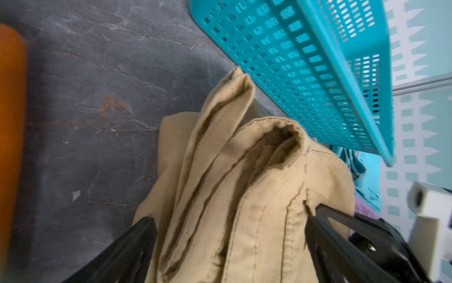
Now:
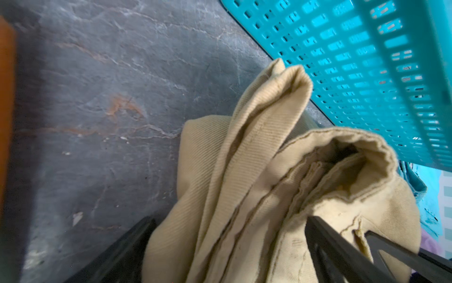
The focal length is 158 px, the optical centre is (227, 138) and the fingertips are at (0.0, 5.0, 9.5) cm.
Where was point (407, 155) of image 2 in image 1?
[345, 142]
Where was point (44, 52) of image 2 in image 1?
[43, 60]
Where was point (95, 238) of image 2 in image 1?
[92, 211]
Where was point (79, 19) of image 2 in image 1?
[73, 32]
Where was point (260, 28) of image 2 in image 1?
[227, 40]
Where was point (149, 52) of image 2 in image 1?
[133, 59]
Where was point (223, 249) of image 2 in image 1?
[193, 209]
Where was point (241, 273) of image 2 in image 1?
[209, 230]
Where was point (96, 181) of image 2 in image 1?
[91, 165]
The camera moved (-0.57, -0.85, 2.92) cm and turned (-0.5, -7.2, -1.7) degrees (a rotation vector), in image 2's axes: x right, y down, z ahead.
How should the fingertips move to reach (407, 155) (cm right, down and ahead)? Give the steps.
Same point in image 1: (345, 142)
Lens distortion: small
With the camera's turn undone = (345, 142) rotated by (0.5, 7.2, 1.7) degrees = (379, 145)
Disparity in x = 379 - 407 = -28 px
Pixels from centre = 379 - 227 = 152 px
Depth = (focal length · move right - pixels from centre · move ahead) / disparity = (158 · (-0.57) - 152 · 2.92) / (-28) = (-90.06 - 443.84) / (-28) = -533.9 / (-28) = 19.1 cm
Right of the camera ≈ 21.9 cm
Down from the camera ≈ 2.0 cm
From the fingertips = (right, down, depth) - fingertips = (21.9, 2.0, 19.1) - (0.0, 5.0, 9.5) = (21.9, -3.0, 9.6) cm
If I closed now, would that point be between the fingertips? no
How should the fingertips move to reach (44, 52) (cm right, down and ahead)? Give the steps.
Same point in image 1: (43, 60)
Lens distortion: small
With the camera's turn undone = (43, 60) rotated by (0.5, 7.2, 1.7) degrees = (85, 63)
Disparity in x = 85 - 44 = 41 px
Pixels from centre = 85 - 227 = -142 px
Depth = (focal length · move right - pixels from centre · move ahead) / disparity = (158 · (-0.57) - (-142) · 2.92) / 41 = (-90.06 - (-414.64)) / 41 = 324.58 / 41 = 7.9 cm
Right of the camera ≈ -9.2 cm
Down from the camera ≈ -4.0 cm
From the fingertips = (right, down, depth) - fingertips = (-9.2, -4.0, 7.9) - (0.0, 5.0, 9.5) = (-9.2, -9.0, -1.6) cm
If I closed now, would that point be between the fingertips? no
